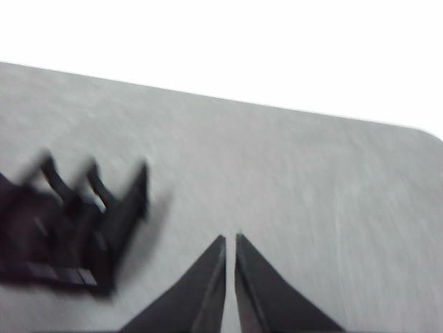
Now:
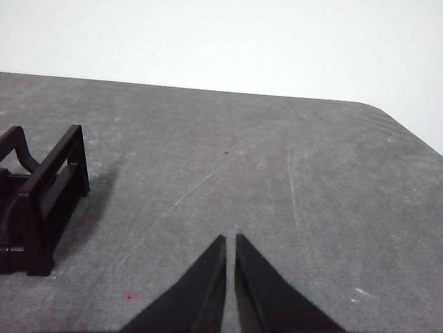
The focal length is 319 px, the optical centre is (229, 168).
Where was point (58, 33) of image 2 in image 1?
[127, 46]
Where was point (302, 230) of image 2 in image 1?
[343, 275]
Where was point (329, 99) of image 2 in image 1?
[385, 122]
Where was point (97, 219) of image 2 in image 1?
[155, 243]
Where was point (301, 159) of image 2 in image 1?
[349, 193]
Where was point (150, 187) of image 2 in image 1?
[202, 213]
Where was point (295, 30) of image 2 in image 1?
[355, 53]
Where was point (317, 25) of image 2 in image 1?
[380, 49]
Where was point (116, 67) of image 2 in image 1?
[177, 80]
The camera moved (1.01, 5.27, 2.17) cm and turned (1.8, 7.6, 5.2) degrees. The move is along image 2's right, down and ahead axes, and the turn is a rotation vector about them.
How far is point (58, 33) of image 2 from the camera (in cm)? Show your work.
Same point in image 1: (127, 46)
Lens distortion: small
With the camera's turn undone = (127, 46) rotated by (-1.8, -7.6, -5.2) degrees = (69, 63)
Disparity in y = 63 - 33 = 30 px
Pixels from centre = 63 - 168 = -105 px
Depth = (focal length × move down - pixels from centre × move ahead) / disparity = (319 × 5.27 - (-105) × 2.17) / 30 = (1681.13 - (-227.85)) / 30 = 1908.98 / 30 = 63.6 cm
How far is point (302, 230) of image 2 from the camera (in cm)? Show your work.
Same point in image 1: (343, 275)
Lens distortion: small
With the camera's turn undone = (343, 275) rotated by (-1.8, -7.6, -5.2) degrees = (307, 273)
Disparity in y = 273 - 230 = 43 px
Pixels from centre = 273 - 168 = 105 px
Depth = (focal length × move down - pixels from centre × move ahead) / disparity = (319 × 5.27 - 105 × 2.17) / 43 = (1681.13 - 227.85) / 43 = 1453.28 / 43 = 33.8 cm
